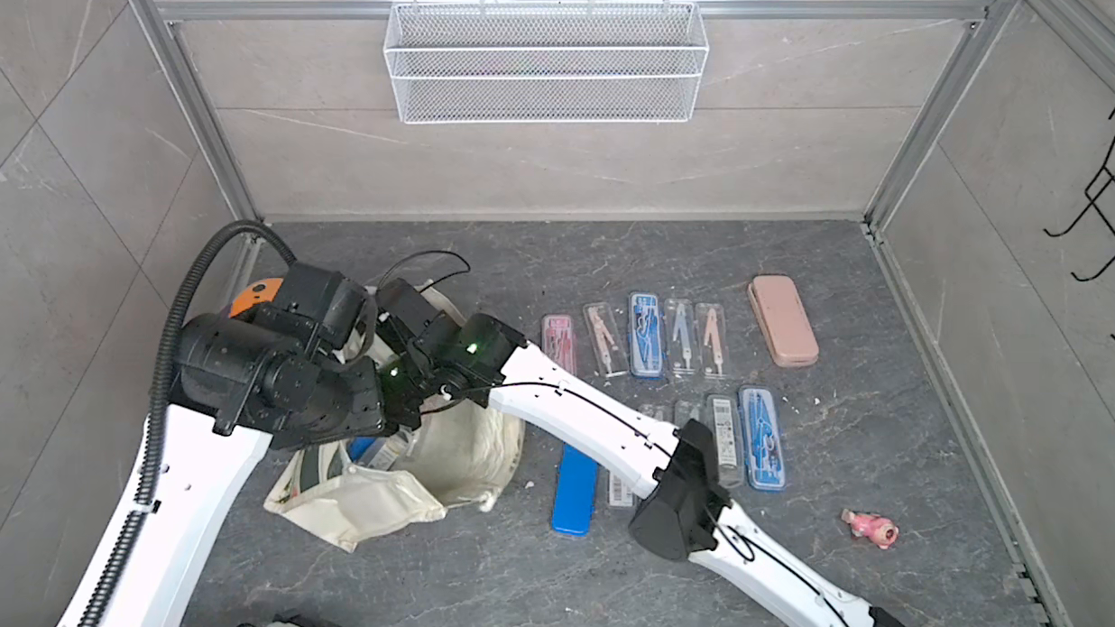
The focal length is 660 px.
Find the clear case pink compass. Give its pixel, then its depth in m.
(612, 353), 1.028 m
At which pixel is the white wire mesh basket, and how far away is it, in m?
(431, 50), 0.925 m
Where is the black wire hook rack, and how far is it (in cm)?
(1106, 198), 78.8 cm
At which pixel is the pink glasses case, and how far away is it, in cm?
(785, 320), 106.3 cm
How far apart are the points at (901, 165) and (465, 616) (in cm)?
101.6
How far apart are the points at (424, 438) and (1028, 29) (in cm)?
101.5
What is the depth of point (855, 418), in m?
0.98
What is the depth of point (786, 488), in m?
0.90
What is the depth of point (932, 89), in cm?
106.0
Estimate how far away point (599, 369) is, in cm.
102.3
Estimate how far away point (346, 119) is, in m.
1.10
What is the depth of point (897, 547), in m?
0.85
